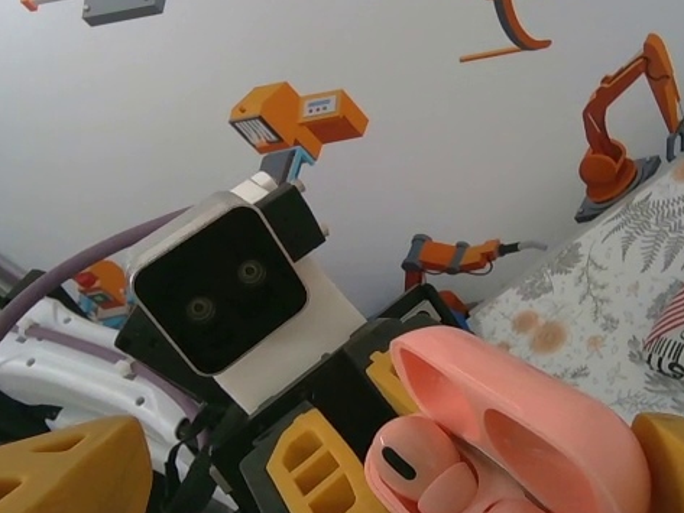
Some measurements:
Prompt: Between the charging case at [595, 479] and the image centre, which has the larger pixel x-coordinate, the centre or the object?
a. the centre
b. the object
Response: b

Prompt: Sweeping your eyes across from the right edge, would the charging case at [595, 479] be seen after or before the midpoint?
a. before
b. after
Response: a

